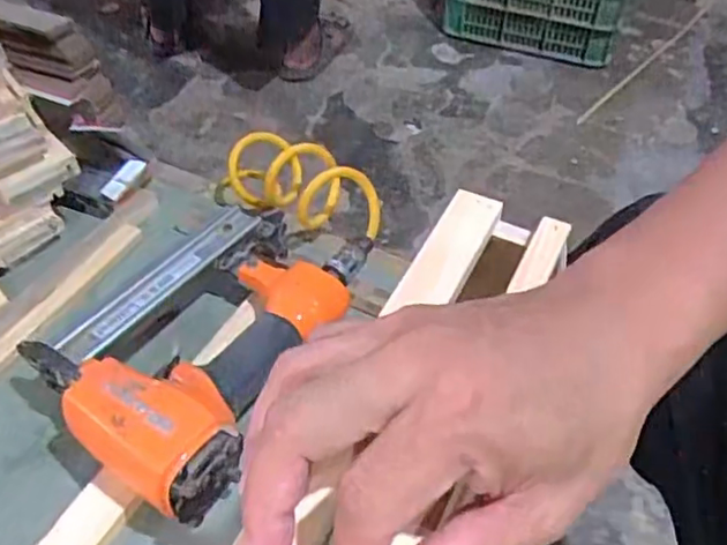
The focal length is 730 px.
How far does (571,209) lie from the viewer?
136.5 cm

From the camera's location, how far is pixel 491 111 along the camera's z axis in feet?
5.150

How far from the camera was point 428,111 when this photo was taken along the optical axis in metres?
1.590

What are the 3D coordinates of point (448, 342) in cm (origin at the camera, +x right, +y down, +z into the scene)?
(2.7, 2.2, 23.1)

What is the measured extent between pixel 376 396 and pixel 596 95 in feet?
5.072

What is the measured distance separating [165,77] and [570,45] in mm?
929

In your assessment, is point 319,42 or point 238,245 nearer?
point 238,245

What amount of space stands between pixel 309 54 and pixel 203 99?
0.860 ft

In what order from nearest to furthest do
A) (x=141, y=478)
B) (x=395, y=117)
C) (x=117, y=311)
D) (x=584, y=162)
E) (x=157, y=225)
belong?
(x=141, y=478), (x=117, y=311), (x=157, y=225), (x=584, y=162), (x=395, y=117)

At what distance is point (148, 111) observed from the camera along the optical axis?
62.81 inches

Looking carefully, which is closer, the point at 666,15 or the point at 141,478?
the point at 141,478

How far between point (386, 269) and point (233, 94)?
1.116m

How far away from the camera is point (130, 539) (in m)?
0.453

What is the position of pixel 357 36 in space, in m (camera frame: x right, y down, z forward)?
(-0.016, -0.582, 1.791)

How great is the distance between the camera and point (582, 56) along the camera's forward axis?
1.678 m

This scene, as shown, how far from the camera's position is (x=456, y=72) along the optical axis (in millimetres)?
1706

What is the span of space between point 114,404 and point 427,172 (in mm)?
1080

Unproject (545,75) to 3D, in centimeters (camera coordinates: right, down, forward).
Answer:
(41.8, -45.2, 166.9)

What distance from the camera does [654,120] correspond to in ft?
5.072

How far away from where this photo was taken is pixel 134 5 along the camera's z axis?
5.641 feet

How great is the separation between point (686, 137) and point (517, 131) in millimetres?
338

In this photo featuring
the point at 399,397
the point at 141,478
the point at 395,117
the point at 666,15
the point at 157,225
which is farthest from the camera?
the point at 666,15

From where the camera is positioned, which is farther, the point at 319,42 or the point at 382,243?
the point at 319,42
